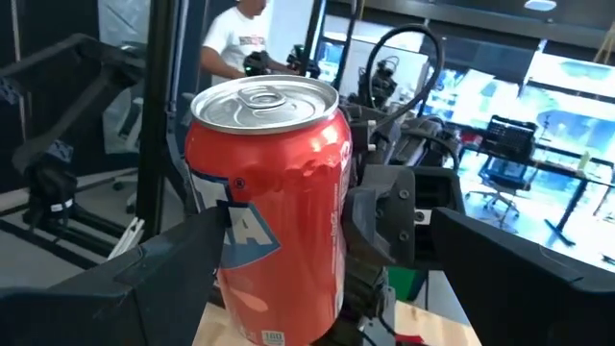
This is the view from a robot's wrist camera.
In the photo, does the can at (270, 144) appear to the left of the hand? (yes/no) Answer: yes
